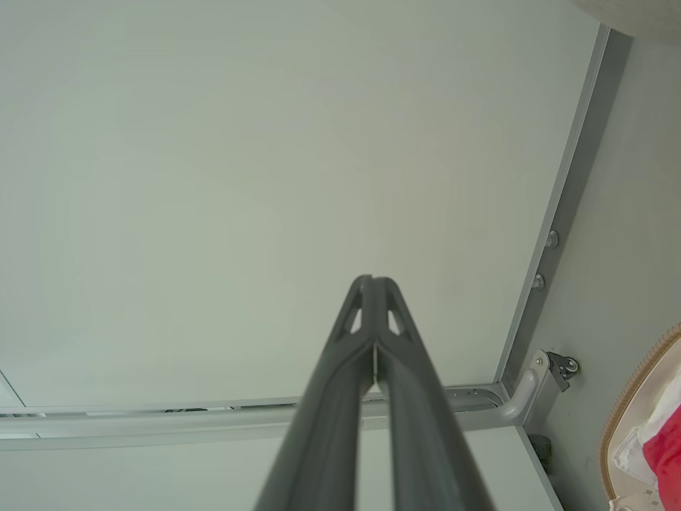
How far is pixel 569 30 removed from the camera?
20.58 inches

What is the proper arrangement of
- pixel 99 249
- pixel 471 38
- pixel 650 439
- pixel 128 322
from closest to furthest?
pixel 650 439
pixel 471 38
pixel 99 249
pixel 128 322

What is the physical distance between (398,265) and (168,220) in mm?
433

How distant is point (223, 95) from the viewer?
1.845ft

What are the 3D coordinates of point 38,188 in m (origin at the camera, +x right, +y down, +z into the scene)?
(-0.493, -0.110, 0.608)

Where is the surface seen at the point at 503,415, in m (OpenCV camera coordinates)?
(0.364, 0.357, 0.783)

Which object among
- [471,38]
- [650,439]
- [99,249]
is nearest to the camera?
[650,439]

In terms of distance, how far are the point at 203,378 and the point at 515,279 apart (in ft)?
2.401

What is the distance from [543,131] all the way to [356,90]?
32.7cm

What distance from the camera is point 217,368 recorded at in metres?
0.833

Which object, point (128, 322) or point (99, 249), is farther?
point (128, 322)

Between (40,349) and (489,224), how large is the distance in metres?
0.952

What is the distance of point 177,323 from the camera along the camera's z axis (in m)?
0.761

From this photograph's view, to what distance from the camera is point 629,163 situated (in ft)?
1.856

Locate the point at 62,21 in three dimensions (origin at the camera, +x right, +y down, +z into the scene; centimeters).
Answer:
(-38.1, -32.0, 49.8)

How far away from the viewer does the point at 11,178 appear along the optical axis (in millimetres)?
596

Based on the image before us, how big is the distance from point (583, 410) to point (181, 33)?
3.151 ft

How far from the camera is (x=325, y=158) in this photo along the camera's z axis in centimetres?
62.0

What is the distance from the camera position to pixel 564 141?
61.1 centimetres

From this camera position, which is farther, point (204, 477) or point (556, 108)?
point (204, 477)

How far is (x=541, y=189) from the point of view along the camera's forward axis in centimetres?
65.5

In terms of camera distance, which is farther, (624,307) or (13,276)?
(13,276)

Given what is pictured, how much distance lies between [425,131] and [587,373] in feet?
1.838
